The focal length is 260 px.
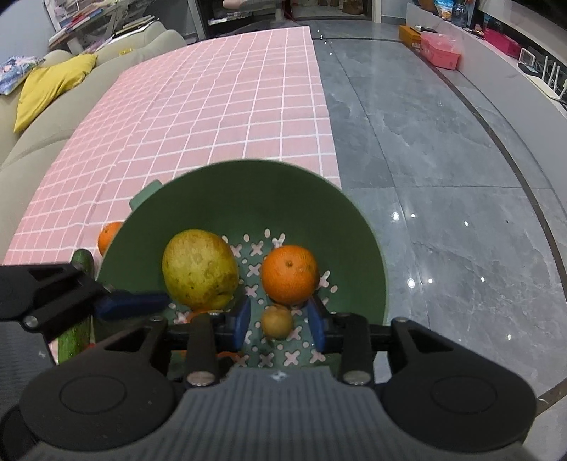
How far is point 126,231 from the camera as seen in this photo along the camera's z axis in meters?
0.188

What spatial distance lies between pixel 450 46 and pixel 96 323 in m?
2.071

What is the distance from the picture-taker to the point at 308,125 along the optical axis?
342 mm

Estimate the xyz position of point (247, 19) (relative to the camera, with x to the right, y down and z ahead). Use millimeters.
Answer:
(-288, -1998, 1812)

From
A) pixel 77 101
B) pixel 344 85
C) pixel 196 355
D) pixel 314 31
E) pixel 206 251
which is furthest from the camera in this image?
pixel 314 31

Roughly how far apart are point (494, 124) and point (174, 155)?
1.413 meters

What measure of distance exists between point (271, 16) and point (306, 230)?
245.5cm

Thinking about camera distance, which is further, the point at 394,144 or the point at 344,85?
the point at 344,85

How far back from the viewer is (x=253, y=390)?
50 mm

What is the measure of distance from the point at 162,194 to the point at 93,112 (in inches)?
24.66

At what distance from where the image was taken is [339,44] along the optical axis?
1.488m

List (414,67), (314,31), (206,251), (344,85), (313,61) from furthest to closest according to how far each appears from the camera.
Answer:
1. (314,31)
2. (414,67)
3. (344,85)
4. (313,61)
5. (206,251)

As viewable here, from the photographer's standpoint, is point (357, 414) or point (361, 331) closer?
point (357, 414)

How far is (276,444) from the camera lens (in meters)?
0.035

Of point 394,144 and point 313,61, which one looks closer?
point 313,61

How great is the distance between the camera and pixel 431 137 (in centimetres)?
88.3

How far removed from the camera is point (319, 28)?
175.6 cm

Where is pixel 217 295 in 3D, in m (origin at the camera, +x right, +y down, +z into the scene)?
(-0.046, 0.042, 0.190)

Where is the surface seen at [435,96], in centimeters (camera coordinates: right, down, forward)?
(79.5, -72.1, 104.4)

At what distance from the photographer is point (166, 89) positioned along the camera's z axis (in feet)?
1.620

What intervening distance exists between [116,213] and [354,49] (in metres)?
1.819

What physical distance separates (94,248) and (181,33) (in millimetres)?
2702

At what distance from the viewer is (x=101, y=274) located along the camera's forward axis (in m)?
0.167
